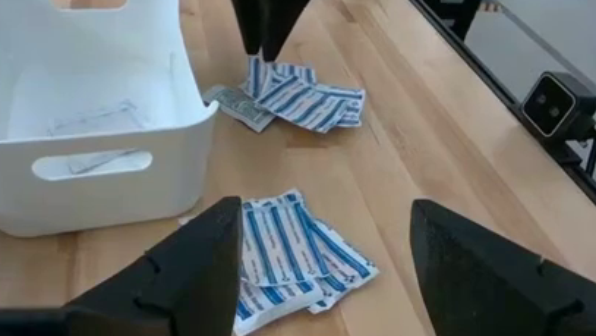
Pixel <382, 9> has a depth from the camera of 57.8 centimeters.
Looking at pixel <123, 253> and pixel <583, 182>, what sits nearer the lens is pixel <123, 253>.
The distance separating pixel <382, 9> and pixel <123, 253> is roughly 43.9 centimeters.
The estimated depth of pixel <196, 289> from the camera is 7.1 centimeters.
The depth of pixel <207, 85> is 40.8 centimeters.
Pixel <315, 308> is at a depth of 26.8 centimeters.
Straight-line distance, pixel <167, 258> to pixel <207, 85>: 34.9 centimeters.
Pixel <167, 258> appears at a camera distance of 7.5 centimeters.
